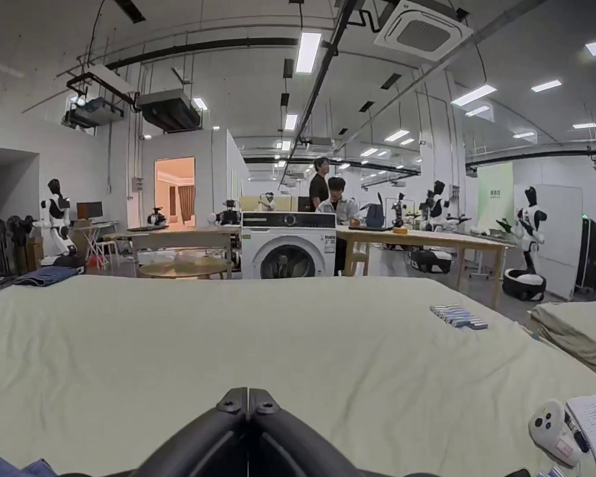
Q: If I'm looking through this camera, how far away is point (36, 171)?
[A] 1.9 m [B] 3.0 m [C] 1.2 m
A: [B]
Q: am i right that point (44, 149) is further from camera than point (297, 408)
[A] Yes [B] No
A: [A]
Q: Range to point (182, 276)?
[A] 1.0 m [B] 1.6 m [C] 2.6 m
A: [B]
Q: Please report the distance between the lens and point (169, 267).
[A] 0.9 m [B] 2.6 m [C] 1.8 m [D] 1.3 m
A: [C]
Q: Is it more than 0.2 m from the camera to point (313, 415)?
[A] No [B] Yes
A: [B]
Q: I'm wondering how far point (182, 276) is from point (36, 171).
[A] 2.1 m [B] 4.6 m
A: [B]
Q: What's the distance to point (192, 119) from the camera position?
[A] 5.6 m [B] 3.6 m
A: [A]
Q: How far off is point (297, 408) from point (192, 119)?
[A] 10.6 m [B] 6.7 m
A: [B]
